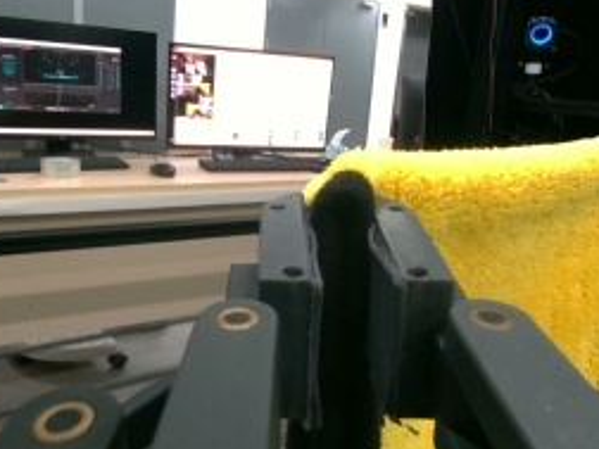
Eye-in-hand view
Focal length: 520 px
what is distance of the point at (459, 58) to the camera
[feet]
4.7ft
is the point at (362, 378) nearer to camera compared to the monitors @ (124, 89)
yes
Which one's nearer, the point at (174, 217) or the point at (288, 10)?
the point at (174, 217)
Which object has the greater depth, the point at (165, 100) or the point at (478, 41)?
the point at (165, 100)
